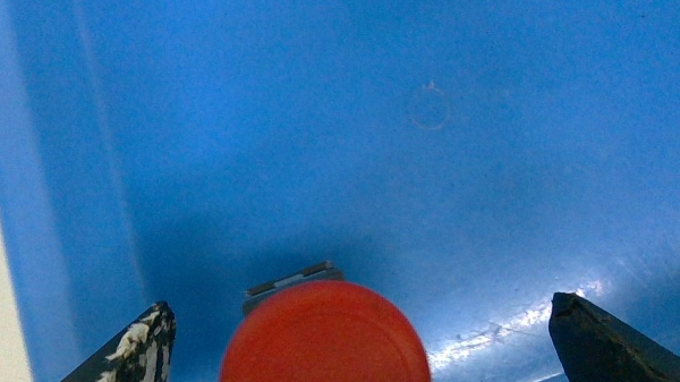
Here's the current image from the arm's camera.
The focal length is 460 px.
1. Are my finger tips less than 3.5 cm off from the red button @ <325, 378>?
Yes.
